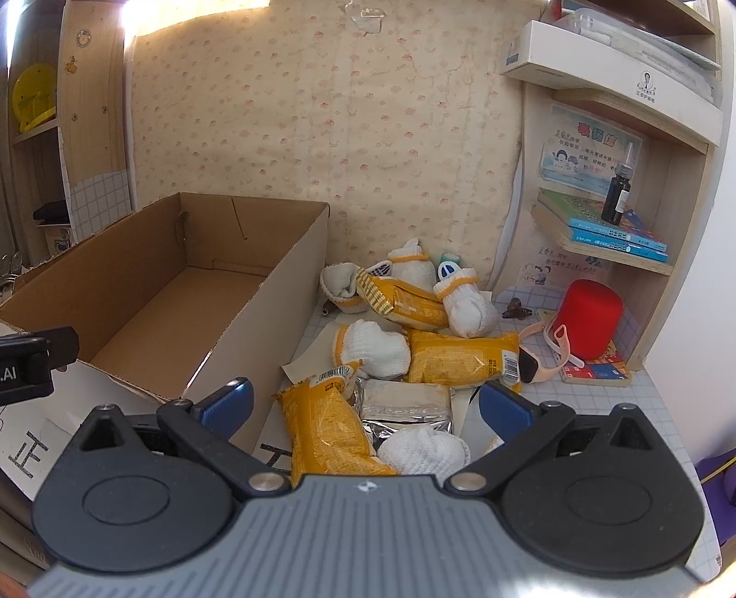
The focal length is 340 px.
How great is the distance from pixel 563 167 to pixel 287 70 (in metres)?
0.36

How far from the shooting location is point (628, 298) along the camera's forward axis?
35.8 cm

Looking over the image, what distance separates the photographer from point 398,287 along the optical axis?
0.34m

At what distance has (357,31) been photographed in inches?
12.16

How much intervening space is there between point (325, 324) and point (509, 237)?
0.26 meters

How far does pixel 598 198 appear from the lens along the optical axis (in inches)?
13.88

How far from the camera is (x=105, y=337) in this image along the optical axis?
30.4cm

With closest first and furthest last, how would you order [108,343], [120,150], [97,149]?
[108,343] < [97,149] < [120,150]

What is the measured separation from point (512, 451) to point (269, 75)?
17.85 inches

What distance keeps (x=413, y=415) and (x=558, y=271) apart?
0.30 m

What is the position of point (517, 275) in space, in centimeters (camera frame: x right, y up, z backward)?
(19.7, 3.4, -42.9)

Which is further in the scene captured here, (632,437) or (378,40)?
(378,40)

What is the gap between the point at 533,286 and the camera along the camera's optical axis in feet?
1.42

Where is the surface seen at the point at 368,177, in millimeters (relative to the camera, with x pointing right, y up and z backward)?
(-1, 154, -410)

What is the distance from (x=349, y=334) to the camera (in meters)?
0.31

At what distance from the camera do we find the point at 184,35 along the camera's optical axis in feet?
1.04

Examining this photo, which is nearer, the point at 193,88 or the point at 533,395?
the point at 533,395

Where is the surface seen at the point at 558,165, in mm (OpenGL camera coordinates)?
(226, 161, -343)

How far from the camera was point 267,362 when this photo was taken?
263mm

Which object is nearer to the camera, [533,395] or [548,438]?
[548,438]

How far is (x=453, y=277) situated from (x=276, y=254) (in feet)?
0.76

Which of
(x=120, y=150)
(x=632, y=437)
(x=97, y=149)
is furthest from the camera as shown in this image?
(x=120, y=150)

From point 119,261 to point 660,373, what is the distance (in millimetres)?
687
